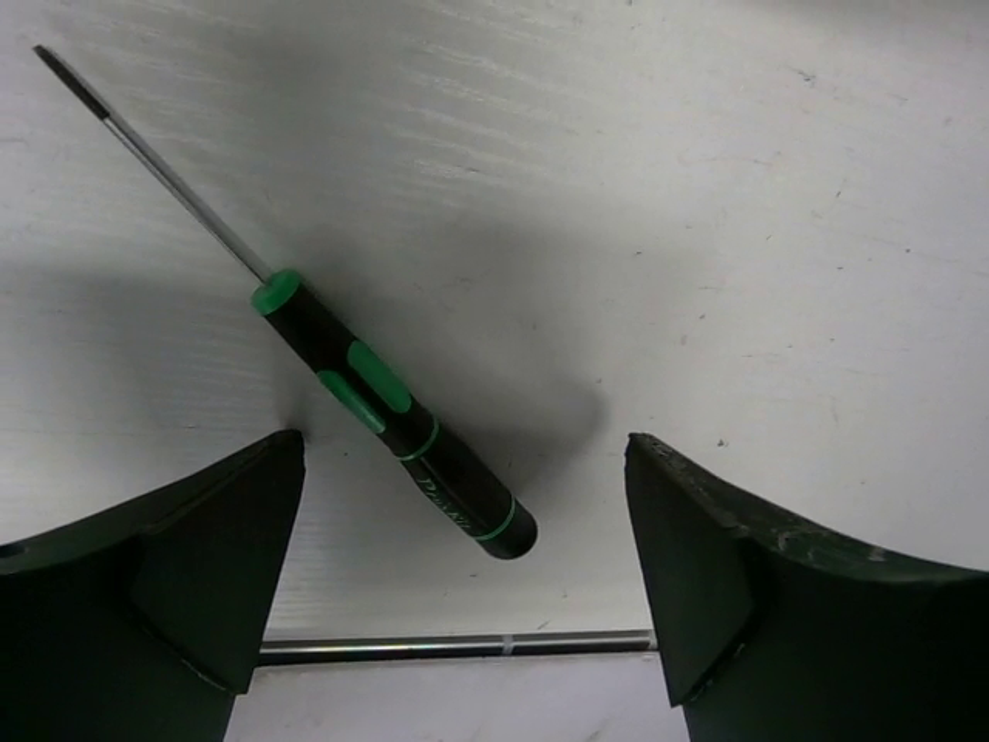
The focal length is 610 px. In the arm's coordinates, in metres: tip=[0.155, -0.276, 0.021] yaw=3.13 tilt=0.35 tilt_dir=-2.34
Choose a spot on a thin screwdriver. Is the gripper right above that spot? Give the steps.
Thin screwdriver: at (448, 472)
Spot straight below the gripper: (461, 445)
Error right in the image ≈ -0.004 m
Error up in the image ≈ -0.005 m
Image right, in the arm's axes = (cos(yaw), sin(yaw)) = (cos(3.13), sin(3.13)) = (-1.000, 0.012)
Image up, in the arm's axes = (-sin(yaw), cos(yaw)) = (-0.012, -1.000)
Move = error right × image right + error up × image up = -0.004 × (-1.000, 0.012) + (-0.005) × (-0.012, -1.000) = (0.004, 0.005) m
New position = tip + move = (0.155, -0.276) + (0.004, 0.005) = (0.159, -0.271) m
Distance to move = √(0.004² + 0.005²) = 0.006 m
Lined up (within 0.02 m)? 0.006 < 0.02, so yes
